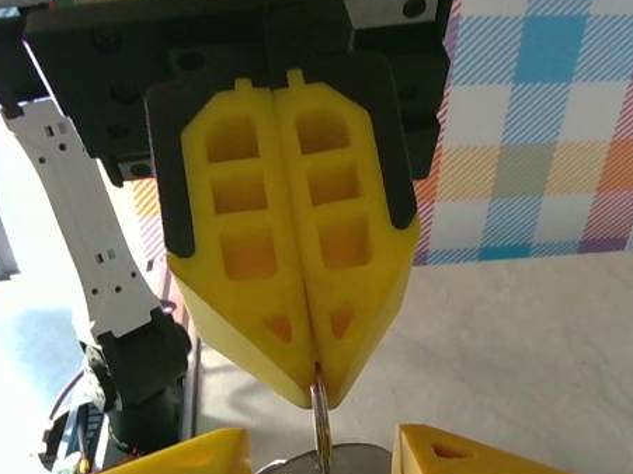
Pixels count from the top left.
Pixel (626, 223) vs pixel (272, 300): how much deeper into the scene is the first?
Options: 65.5 in | 135.2 in | 15.4 in | 31.7 in
-> 31.7 in
Which of these two is further from the camera: pixel (392, 215), pixel (414, 351)?
Options: pixel (392, 215) | pixel (414, 351)
-> pixel (414, 351)
At what distance from the camera does pixel (424, 345) appear?
Options: 26.3 in | 45.1 in
-> 26.3 in
From where this photo was taken, how far away is pixel (195, 61)?
Options: 9.8 in | 2.6 in | 5.0 in | 1.3 in
-> 5.0 in
What distance is pixel (317, 324) from the camera at?
Options: 4.1 in | 2.4 in | 0.9 in | 1.5 in
-> 4.1 in
How long would a straight line from pixel (626, 223) to pixel (424, 345) be?
Options: 39.2 in | 18.7 in
-> 18.7 in
How far would I have to move to get from pixel (392, 215) to pixel (414, 351) in a straight line?
Options: 22.8 in | 42.6 in | 79.4 in
-> 22.8 in
